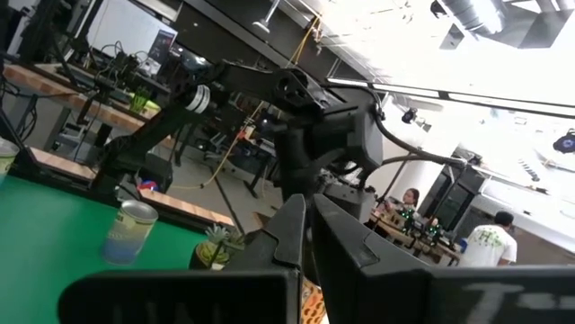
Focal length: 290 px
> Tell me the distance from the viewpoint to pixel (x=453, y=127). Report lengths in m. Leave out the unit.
4.636
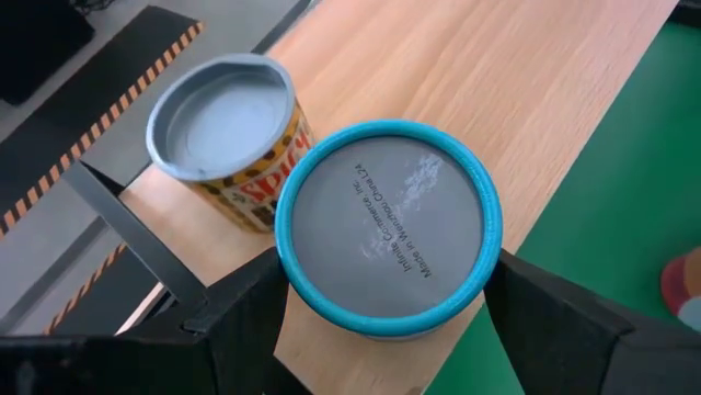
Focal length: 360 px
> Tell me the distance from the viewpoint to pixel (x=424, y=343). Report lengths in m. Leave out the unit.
0.146
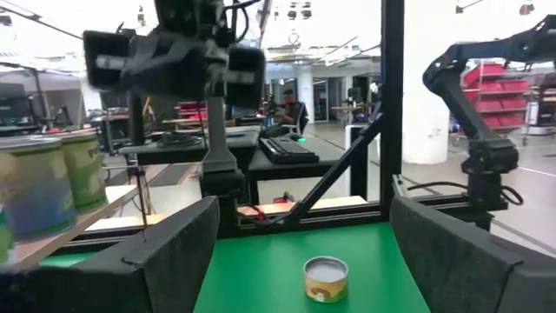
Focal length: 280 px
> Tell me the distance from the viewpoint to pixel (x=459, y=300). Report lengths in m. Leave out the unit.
0.072
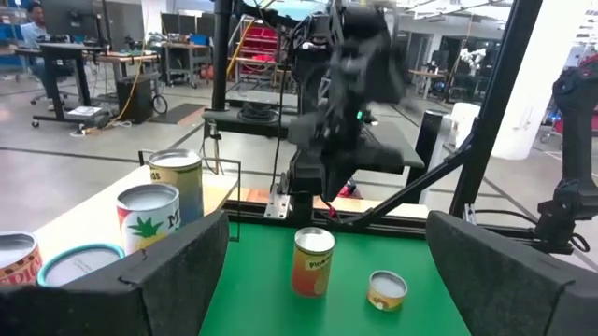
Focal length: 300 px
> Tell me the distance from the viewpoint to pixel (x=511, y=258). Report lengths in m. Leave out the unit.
0.069
